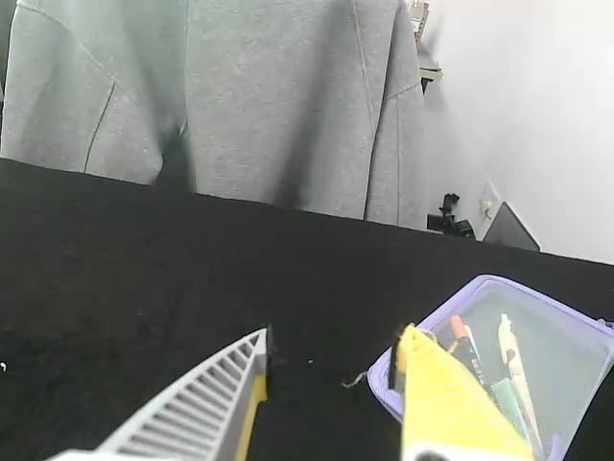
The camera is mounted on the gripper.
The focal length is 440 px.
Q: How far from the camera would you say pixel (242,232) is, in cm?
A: about 44.8 centimetres
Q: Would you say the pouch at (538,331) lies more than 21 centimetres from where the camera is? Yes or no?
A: yes
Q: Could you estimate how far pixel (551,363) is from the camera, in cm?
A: about 35.5 centimetres
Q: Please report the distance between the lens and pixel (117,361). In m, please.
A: about 0.303 metres
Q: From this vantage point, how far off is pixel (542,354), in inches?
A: about 14.2 inches
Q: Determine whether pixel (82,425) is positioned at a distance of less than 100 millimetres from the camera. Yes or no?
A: no
